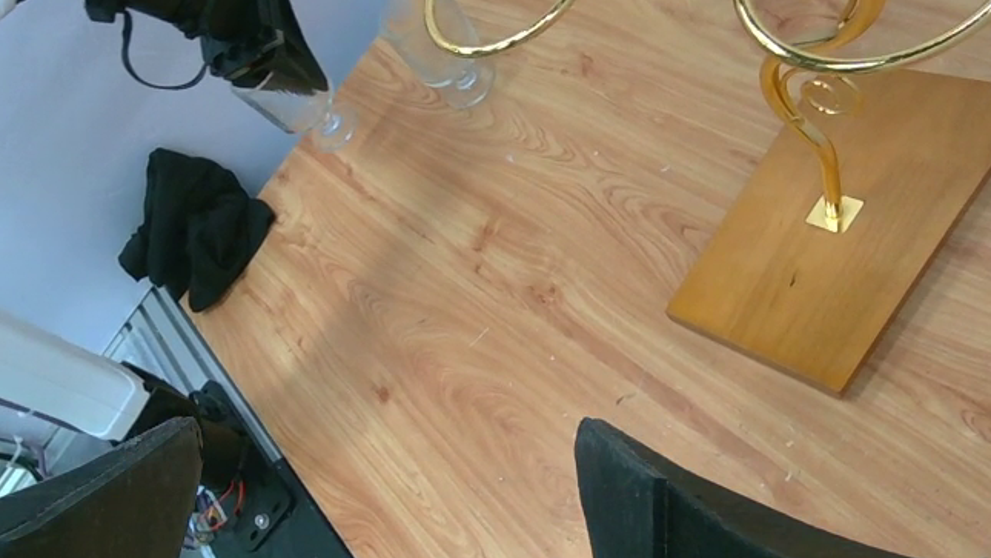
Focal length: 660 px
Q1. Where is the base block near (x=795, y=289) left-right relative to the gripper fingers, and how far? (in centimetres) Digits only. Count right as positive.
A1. 25.1

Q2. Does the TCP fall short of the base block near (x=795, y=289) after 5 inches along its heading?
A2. yes

